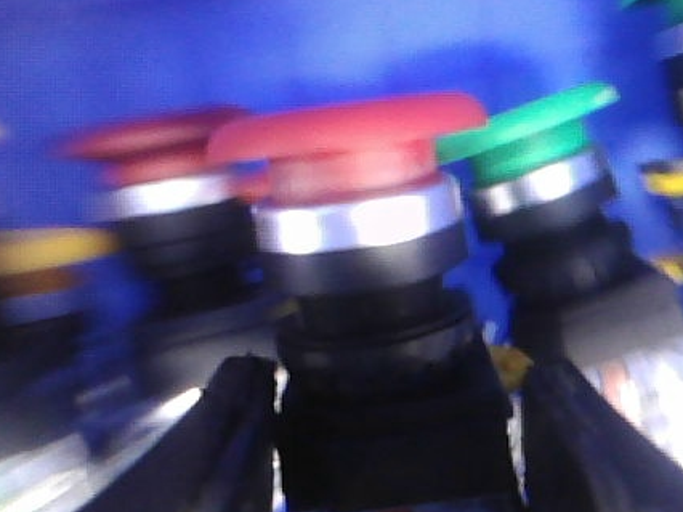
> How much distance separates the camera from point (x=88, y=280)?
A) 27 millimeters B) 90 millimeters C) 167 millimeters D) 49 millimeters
C
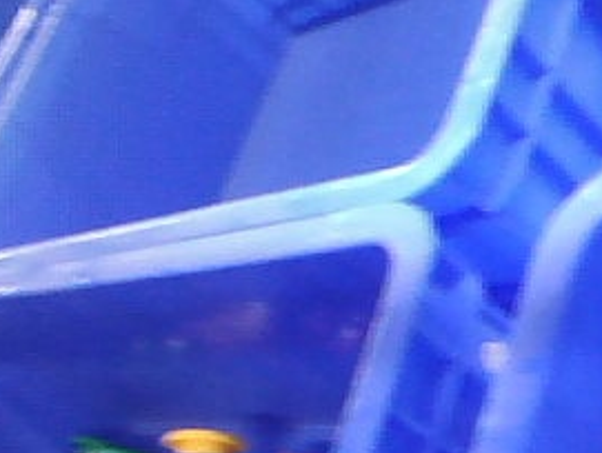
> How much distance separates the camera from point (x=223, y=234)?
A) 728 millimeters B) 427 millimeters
B
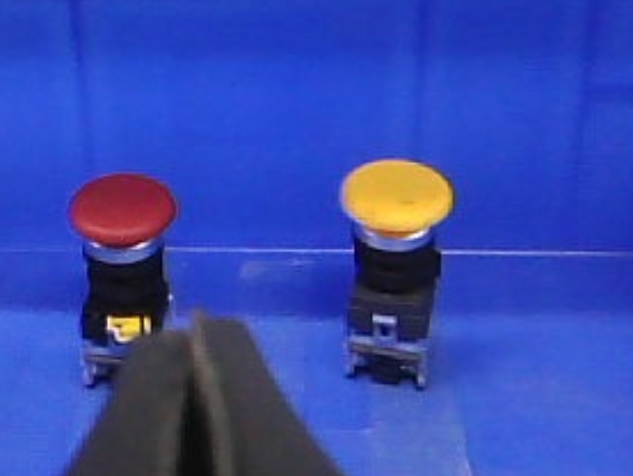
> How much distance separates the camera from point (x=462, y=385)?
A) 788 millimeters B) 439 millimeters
B
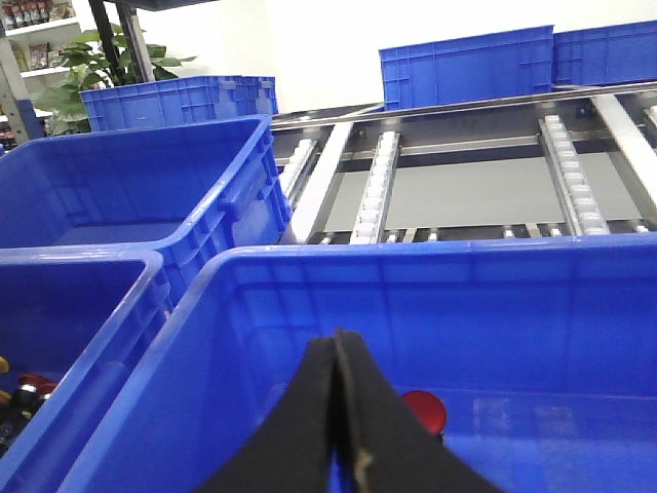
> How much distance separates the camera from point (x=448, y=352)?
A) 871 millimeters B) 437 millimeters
B
